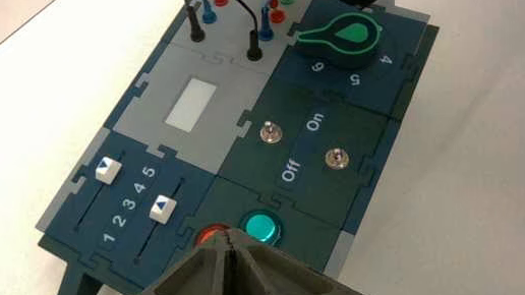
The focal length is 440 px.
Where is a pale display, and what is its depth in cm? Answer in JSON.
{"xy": [190, 104], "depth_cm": 37.2}
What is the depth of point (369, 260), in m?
0.38
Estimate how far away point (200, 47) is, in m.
0.40
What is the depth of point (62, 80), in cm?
51.4
